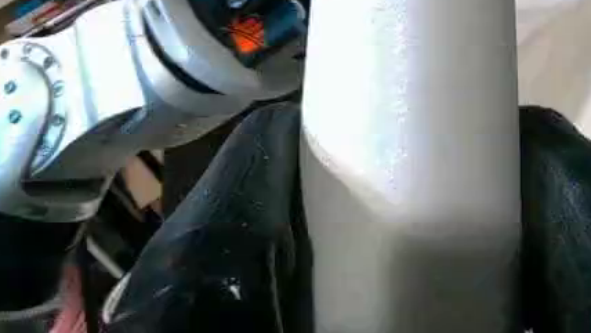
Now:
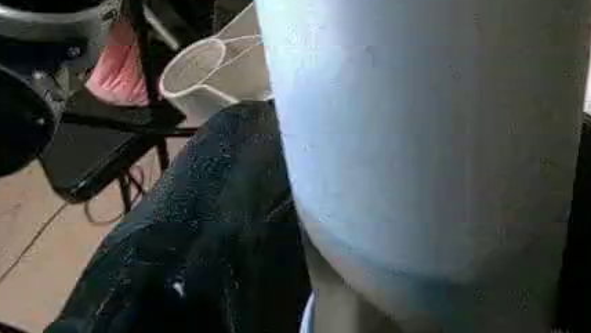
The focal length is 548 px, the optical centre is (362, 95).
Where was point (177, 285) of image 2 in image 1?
on the gripper
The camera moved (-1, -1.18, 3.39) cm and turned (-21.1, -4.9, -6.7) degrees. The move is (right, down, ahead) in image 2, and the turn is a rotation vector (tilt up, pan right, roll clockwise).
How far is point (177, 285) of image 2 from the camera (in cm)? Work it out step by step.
Match in image 1: it moves with the camera, so can't triangulate
Depth ≈ 6.2 cm
